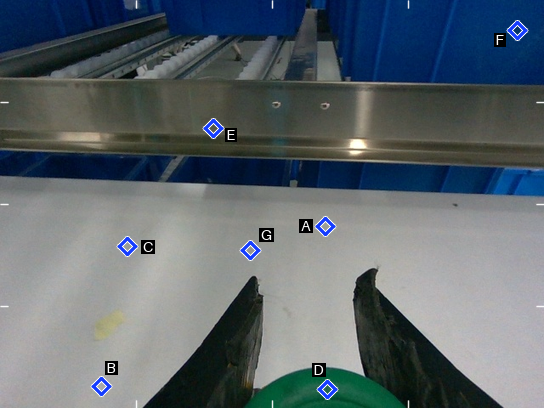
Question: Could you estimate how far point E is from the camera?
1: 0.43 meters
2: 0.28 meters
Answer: 1: 0.43 meters

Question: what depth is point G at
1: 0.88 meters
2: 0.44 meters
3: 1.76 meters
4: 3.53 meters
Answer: 2: 0.44 meters

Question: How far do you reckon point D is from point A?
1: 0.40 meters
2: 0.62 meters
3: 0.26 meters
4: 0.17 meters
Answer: 1: 0.40 meters

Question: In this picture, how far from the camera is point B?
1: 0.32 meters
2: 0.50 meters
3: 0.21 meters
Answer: 1: 0.32 meters

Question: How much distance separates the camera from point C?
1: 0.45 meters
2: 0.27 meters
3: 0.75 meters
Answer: 1: 0.45 meters

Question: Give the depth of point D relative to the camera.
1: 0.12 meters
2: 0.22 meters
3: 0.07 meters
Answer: 3: 0.07 meters

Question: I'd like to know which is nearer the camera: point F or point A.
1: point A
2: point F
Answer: 2: point F

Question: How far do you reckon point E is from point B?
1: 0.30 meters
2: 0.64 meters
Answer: 1: 0.30 meters

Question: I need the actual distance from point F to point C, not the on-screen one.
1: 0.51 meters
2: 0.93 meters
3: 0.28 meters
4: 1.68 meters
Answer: 1: 0.51 meters

